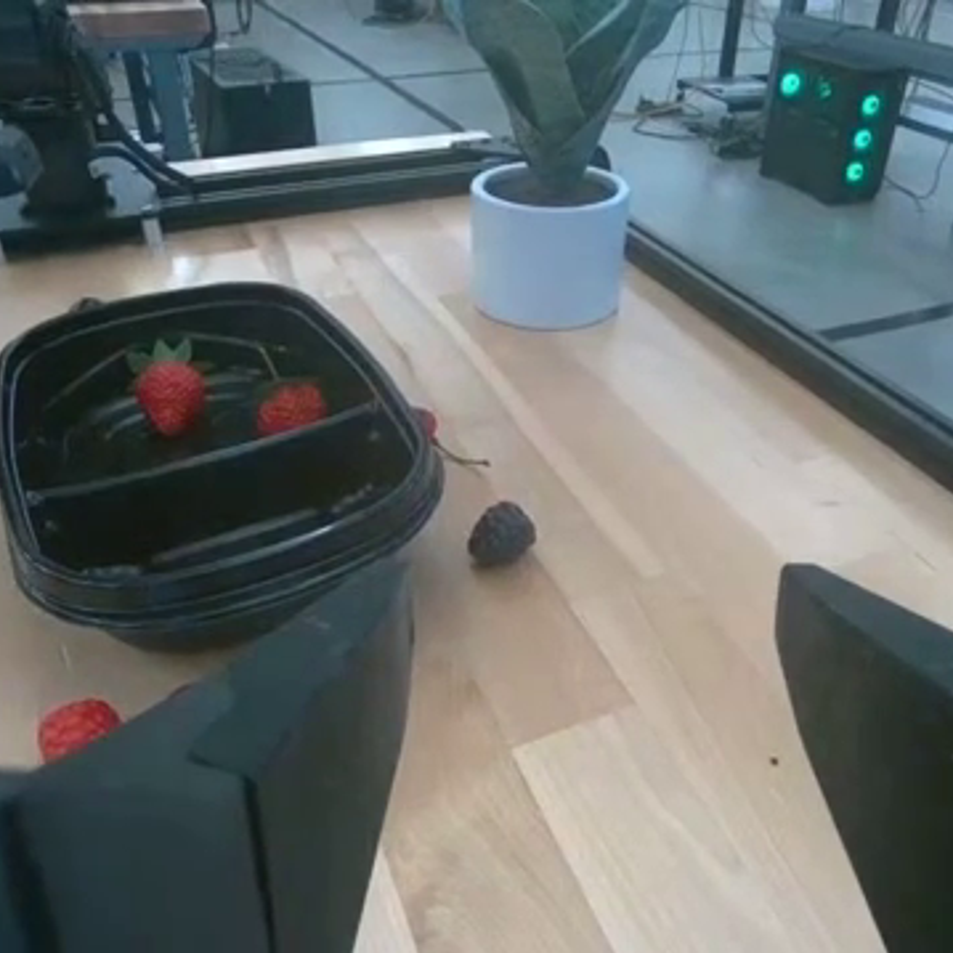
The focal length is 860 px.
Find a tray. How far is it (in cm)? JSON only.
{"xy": [208, 492], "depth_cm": 35.0}
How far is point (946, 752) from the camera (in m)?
0.070
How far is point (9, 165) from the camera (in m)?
0.357
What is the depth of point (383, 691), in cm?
9.4
